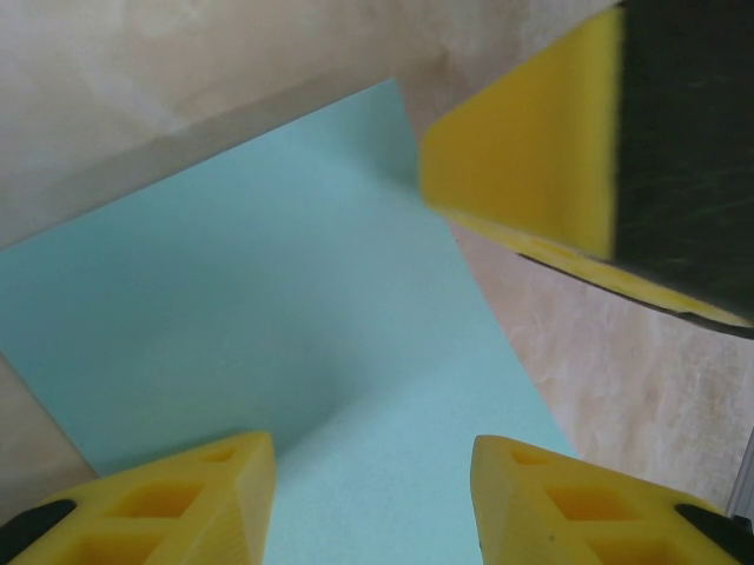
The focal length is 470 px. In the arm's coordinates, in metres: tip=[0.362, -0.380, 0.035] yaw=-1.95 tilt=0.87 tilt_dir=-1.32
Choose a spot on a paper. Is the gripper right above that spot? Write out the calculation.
Paper: at (278, 288)
Going straight down, the gripper lands at: (319, 435)
Gap right in the image ≈ -0.011 m
Gap up in the image ≈ 0.033 m
Image right, in the arm's axes = (cos(yaw), sin(yaw)) = (cos(-1.95), sin(-1.95)) = (-0.370, -0.929)
Image up, in the arm's axes = (-sin(yaw), cos(yaw)) = (0.929, -0.370)
Move = gap right × image right + gap up × image up = -0.011 × (-0.370, -0.929) + 0.033 × (0.929, -0.370) = (0.035, -0.002) m
Target = tip + move = (0.362, -0.380) + (0.035, -0.002) = (0.397, -0.382) m
Length of the move = √(0.035² + (-0.002)²) = 0.035 m
Lined up (within 0.02 m)? 0.035 ≥ 0.02, so no
